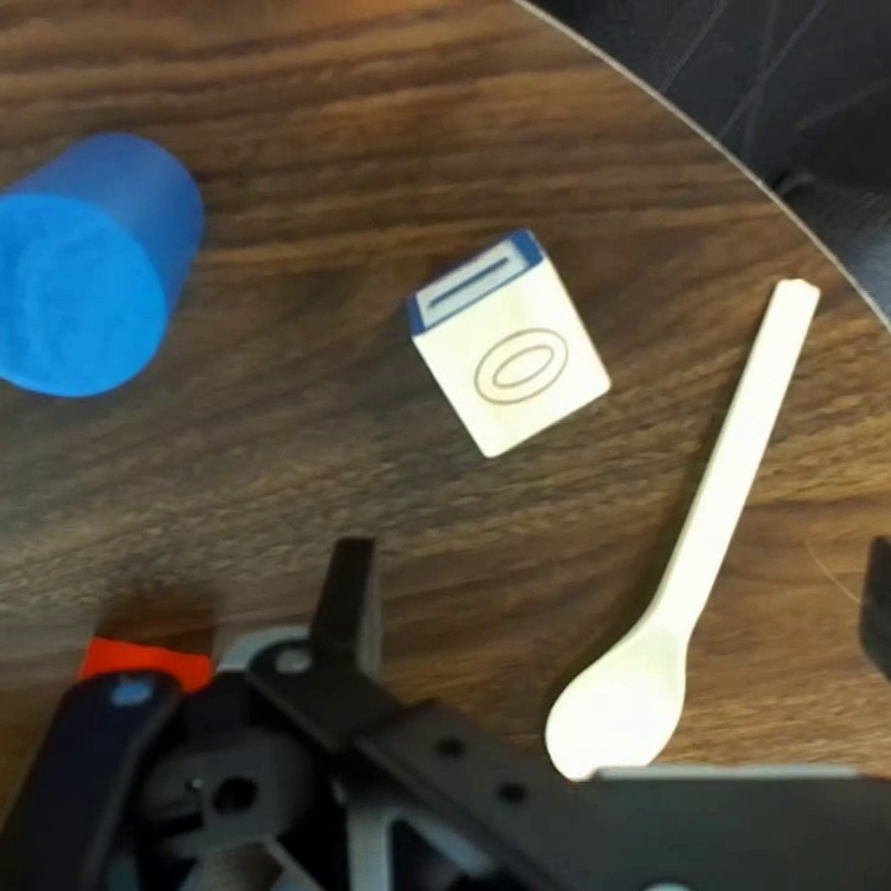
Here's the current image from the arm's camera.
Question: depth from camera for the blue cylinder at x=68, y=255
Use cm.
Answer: Roughly 12.6 cm

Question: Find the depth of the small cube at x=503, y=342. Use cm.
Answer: Roughly 17.2 cm

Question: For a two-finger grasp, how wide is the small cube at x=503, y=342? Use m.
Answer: Roughly 0.029 m

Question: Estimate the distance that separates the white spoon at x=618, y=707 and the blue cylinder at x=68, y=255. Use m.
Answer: Roughly 0.190 m

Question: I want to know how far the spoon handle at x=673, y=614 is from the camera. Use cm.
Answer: Roughly 23.8 cm

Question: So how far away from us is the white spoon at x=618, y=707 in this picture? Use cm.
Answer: Roughly 25.4 cm

